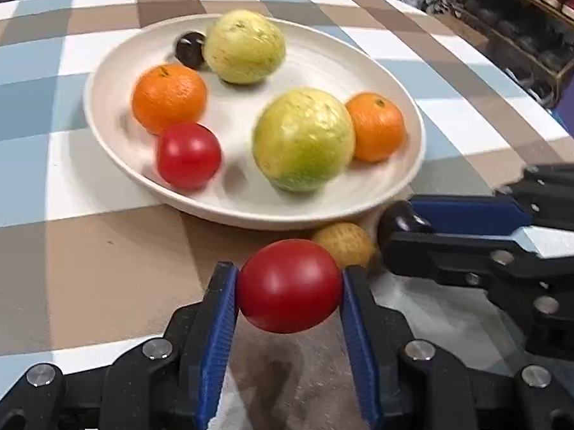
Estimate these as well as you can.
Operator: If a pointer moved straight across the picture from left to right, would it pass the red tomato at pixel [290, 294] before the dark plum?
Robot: no
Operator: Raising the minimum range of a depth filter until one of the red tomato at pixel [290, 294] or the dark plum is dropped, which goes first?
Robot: the red tomato
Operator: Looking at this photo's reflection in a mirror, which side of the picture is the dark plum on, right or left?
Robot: right
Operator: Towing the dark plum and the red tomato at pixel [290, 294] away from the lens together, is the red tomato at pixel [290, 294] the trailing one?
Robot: yes
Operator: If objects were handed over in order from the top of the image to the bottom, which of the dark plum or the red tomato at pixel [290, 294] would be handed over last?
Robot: the red tomato
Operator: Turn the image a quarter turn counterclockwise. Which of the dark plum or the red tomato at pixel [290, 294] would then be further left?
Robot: the dark plum
